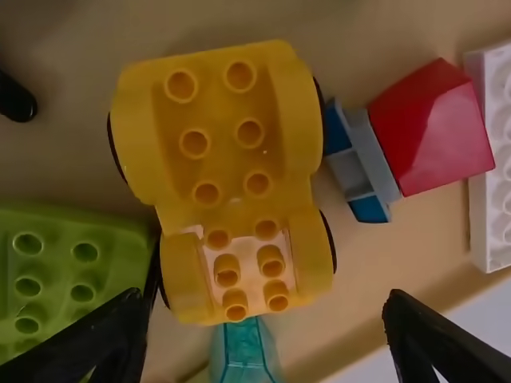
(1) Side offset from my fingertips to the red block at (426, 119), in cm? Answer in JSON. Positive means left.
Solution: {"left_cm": -5.1}
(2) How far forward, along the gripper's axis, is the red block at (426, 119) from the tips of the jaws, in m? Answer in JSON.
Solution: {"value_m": 0.028}
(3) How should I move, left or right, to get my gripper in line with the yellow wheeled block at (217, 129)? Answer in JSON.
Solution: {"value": "left"}
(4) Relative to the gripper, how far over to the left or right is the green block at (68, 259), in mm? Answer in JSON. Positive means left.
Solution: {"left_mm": 64}
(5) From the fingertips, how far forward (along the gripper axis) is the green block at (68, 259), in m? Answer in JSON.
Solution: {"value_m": 0.011}
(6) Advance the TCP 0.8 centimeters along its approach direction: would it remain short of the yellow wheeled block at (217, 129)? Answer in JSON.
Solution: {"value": true}
